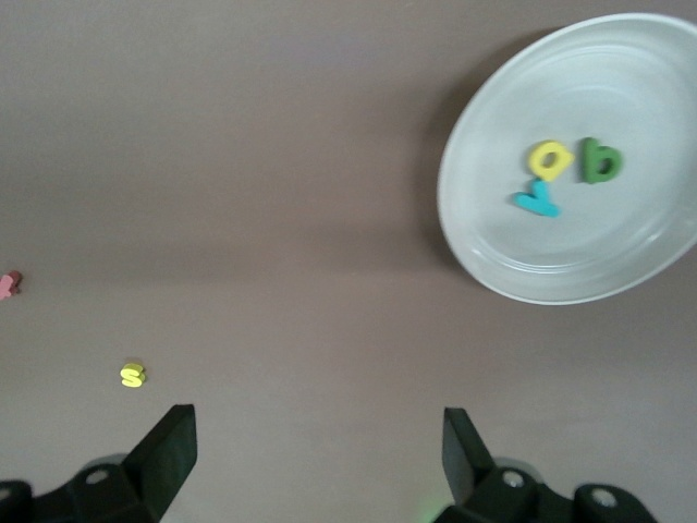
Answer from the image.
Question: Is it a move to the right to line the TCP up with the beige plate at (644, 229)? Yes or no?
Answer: yes

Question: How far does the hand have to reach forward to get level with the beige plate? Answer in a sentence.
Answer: For the fingertips to be even with the beige plate, the arm must advance 0.158 m.

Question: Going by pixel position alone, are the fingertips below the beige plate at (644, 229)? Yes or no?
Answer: Yes.

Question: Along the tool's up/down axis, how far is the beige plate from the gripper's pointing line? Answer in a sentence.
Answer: In end-effector coordinates, the vertical delta from the gripper's pointing axis to the beige plate is 0.067 m up.

